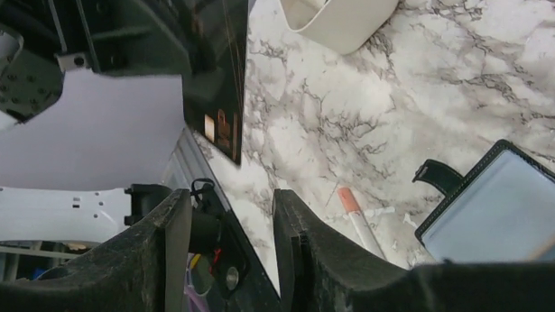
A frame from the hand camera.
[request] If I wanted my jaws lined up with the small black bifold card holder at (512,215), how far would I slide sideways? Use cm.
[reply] right: 18.4 centimeters
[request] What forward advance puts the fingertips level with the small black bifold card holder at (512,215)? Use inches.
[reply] roughly 1.9 inches
